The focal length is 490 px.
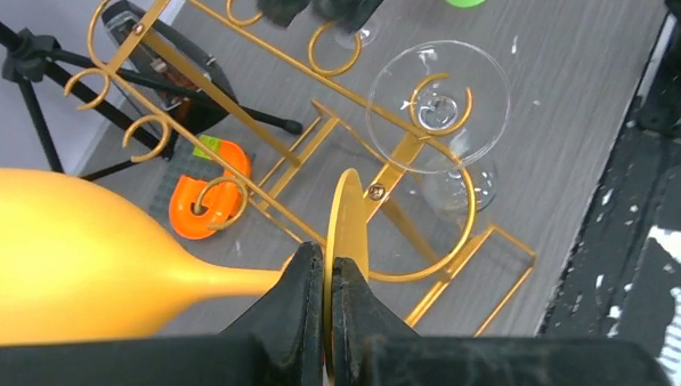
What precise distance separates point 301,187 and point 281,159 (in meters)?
0.052

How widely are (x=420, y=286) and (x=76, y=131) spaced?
593 millimetres

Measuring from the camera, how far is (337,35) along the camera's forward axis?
0.727 m

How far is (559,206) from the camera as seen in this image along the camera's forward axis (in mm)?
553

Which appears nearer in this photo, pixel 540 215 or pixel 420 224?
pixel 540 215

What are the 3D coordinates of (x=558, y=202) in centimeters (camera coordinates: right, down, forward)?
(24.6, 1.1, 55.4)

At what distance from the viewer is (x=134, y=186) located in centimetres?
74.1

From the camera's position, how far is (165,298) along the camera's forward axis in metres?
0.160

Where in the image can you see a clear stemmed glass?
(438, 104)

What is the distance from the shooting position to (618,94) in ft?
1.889

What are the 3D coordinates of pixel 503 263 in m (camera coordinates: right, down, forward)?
(0.183, 0.079, 0.550)

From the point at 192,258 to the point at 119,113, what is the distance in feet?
1.772

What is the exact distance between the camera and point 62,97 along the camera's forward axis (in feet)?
2.443

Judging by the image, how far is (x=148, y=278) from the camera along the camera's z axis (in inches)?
6.21

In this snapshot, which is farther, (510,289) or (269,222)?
(269,222)

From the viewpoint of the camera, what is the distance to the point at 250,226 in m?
0.662

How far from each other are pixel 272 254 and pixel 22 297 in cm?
49.5

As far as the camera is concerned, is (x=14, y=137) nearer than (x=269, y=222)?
No
